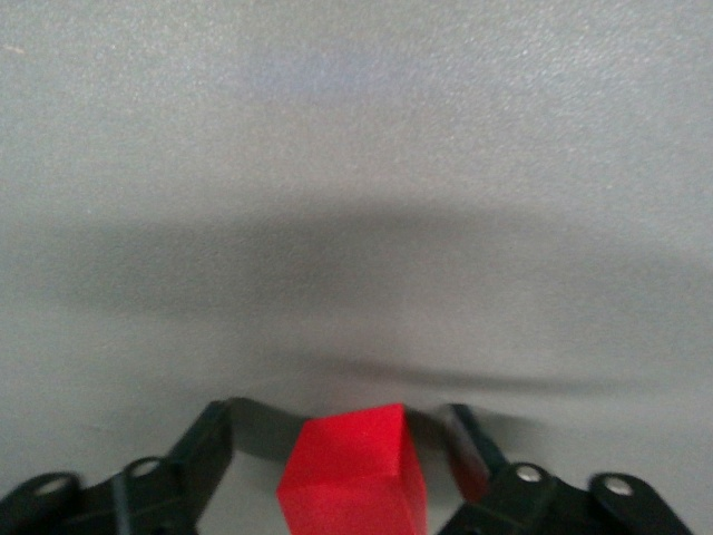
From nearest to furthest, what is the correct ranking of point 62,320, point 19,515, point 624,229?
point 19,515
point 624,229
point 62,320

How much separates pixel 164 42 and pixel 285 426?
0.416ft

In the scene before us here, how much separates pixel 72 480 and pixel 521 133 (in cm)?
14.7

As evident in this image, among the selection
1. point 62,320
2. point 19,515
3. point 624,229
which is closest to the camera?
point 19,515

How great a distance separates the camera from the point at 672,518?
0.289ft

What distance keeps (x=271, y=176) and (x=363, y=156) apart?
2.9 centimetres

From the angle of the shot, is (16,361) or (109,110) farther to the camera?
(16,361)

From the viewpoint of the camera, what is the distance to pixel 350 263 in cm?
13.4

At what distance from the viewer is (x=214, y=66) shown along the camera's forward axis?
12.5 centimetres

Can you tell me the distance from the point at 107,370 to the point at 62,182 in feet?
0.21

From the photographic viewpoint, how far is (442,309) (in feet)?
0.44

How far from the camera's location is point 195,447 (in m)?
0.12

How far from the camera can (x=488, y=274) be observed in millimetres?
131

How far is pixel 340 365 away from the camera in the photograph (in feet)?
0.47

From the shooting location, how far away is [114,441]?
0.16 m

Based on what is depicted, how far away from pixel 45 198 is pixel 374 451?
0.430ft

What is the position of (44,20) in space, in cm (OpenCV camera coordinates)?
(-9.3, -7.3, 12.6)

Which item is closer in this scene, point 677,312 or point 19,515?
point 19,515

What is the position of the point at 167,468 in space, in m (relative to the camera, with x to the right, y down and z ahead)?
(-0.049, 0.051, 0.109)

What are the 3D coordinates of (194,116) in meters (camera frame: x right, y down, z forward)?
(-0.049, -0.046, 0.129)

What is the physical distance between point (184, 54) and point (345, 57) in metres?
0.05

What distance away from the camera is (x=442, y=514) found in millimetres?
150
